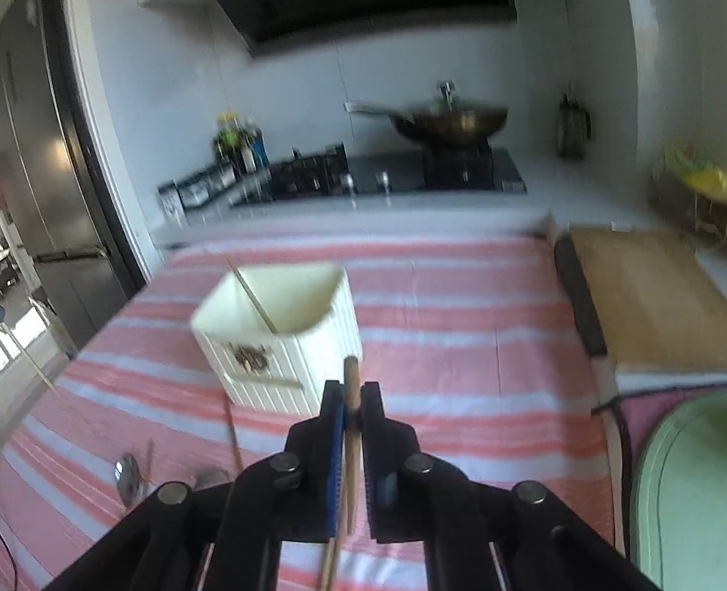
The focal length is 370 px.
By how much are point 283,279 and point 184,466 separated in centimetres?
26.1

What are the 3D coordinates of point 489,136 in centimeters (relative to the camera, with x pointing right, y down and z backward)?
(31.7, -39.3, -80.8)

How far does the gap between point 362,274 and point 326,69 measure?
2.892 ft

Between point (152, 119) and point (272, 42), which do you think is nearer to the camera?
point (152, 119)

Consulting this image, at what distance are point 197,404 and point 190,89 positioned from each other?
110.7 centimetres

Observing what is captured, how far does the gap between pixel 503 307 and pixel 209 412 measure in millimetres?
425

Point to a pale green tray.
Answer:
[710,506]

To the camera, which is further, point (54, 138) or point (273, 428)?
point (54, 138)

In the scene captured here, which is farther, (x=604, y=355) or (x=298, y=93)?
(x=298, y=93)

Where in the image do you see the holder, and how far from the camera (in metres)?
(280,339), 0.330 metres

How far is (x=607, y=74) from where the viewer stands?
24.47 inches

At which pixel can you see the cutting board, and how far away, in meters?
[652, 300], 0.338 meters

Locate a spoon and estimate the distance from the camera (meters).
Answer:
[131, 472], 0.325 meters

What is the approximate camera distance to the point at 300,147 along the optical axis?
4.178 feet

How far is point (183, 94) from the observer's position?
988 millimetres

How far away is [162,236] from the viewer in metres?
0.928

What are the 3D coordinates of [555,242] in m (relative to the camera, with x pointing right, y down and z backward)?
(0.336, -0.092, -0.570)

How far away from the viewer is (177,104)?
0.966 metres

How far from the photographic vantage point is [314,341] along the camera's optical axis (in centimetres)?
33.6

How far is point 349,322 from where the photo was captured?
41.4 cm

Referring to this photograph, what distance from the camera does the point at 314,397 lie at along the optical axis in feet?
1.234
